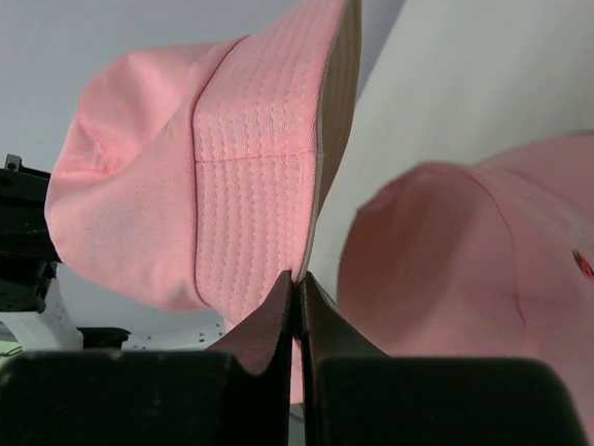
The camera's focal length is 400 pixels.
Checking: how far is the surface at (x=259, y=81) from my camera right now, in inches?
5.9
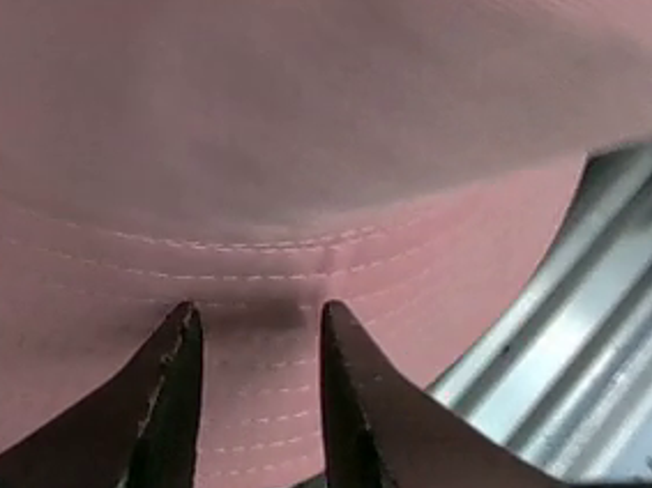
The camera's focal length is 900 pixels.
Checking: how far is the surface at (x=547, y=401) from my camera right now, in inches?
15.5
